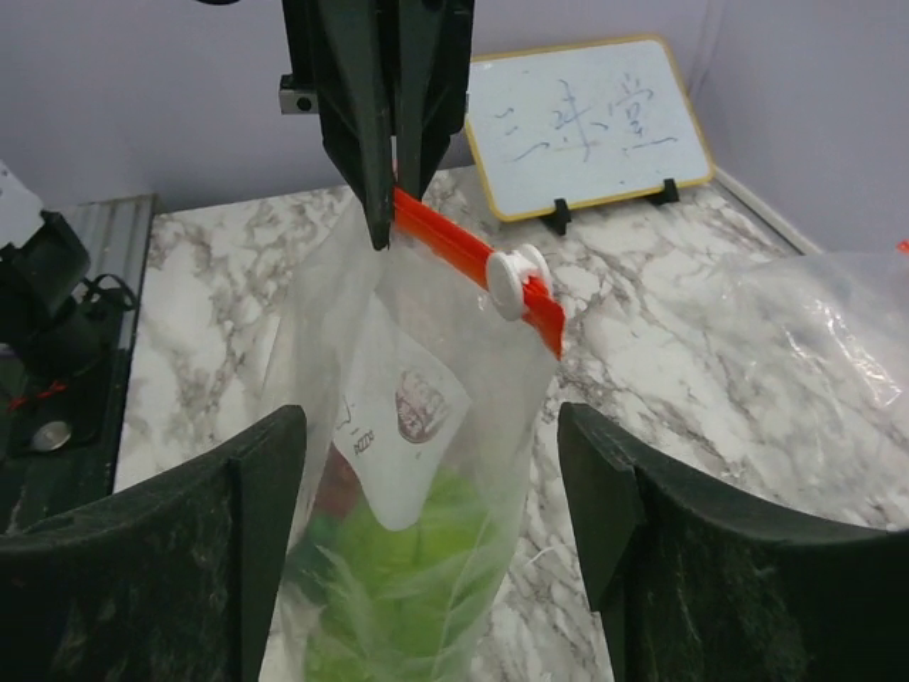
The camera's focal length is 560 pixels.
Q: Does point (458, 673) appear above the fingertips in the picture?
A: No.
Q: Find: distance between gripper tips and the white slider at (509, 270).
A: 49 millimetres.
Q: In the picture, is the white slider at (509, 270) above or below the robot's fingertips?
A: Above.
